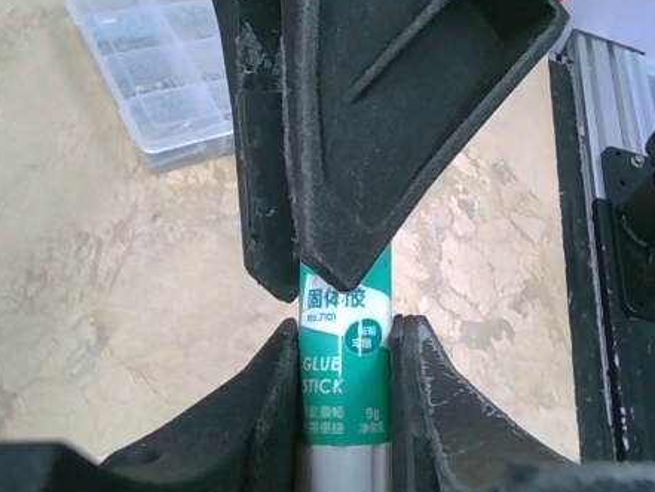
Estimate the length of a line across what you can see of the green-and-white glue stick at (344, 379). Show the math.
Real span ≈ 1.4 cm
Endpoints: (302, 379), (390, 380)
Apparent span = sqrt((390 - 302)^2 + (380 - 379)^2) = 88 px
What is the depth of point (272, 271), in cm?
14.0
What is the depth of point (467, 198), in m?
0.59
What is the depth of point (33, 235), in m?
0.45
